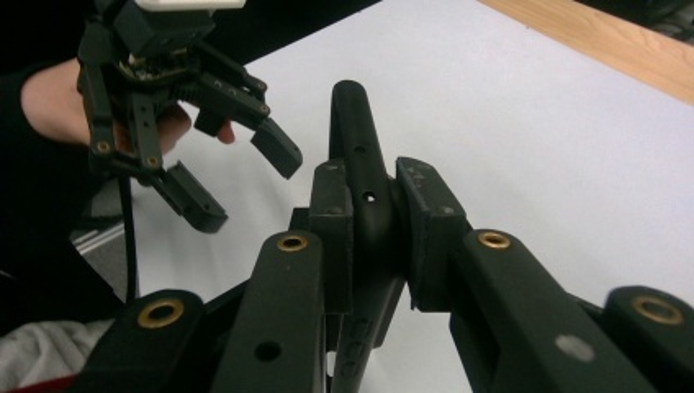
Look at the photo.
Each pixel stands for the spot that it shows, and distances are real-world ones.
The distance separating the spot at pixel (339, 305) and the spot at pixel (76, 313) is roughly 46 cm.
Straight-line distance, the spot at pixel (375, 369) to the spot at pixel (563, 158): 23 cm.
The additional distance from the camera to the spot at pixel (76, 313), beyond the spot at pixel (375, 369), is 17 cm.
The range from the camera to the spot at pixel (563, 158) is 30 cm.
